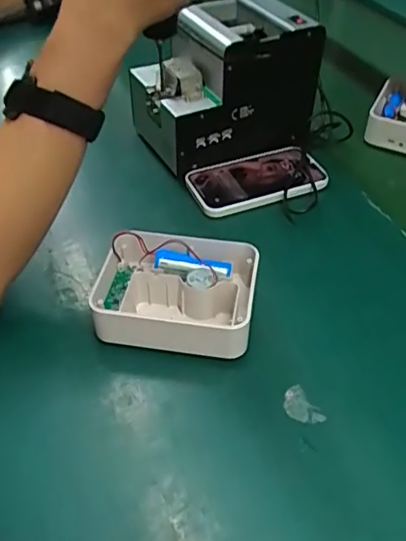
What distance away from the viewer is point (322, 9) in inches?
47.29

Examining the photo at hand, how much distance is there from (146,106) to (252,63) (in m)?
0.13

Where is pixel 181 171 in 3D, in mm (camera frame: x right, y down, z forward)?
(-24, -109, 593)

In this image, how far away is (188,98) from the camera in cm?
56.8

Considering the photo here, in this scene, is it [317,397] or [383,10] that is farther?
[383,10]

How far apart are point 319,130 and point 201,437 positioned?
42.1cm

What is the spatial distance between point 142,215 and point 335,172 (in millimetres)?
239

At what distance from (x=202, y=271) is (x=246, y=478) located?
16.4 centimetres

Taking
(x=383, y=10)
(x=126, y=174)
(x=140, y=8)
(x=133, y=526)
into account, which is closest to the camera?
(x=133, y=526)

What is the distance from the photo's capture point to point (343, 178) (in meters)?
0.62

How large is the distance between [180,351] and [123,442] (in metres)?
0.08

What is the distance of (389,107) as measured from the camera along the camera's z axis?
0.68m

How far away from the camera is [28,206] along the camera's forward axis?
416mm

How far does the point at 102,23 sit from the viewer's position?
0.38 metres

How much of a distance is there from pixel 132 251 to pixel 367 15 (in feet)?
3.57

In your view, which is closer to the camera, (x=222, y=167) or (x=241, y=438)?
(x=241, y=438)

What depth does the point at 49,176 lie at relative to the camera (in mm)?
409

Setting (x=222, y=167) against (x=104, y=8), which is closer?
(x=104, y=8)

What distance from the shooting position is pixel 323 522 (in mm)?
352

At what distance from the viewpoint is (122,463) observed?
375mm

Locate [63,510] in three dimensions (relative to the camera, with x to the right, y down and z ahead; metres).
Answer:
(-0.088, 0.152, 0.351)

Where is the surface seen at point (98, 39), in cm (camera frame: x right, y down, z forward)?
(-7.5, -16.5, 38.4)

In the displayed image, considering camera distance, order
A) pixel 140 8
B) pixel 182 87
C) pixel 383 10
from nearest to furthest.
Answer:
1. pixel 140 8
2. pixel 182 87
3. pixel 383 10
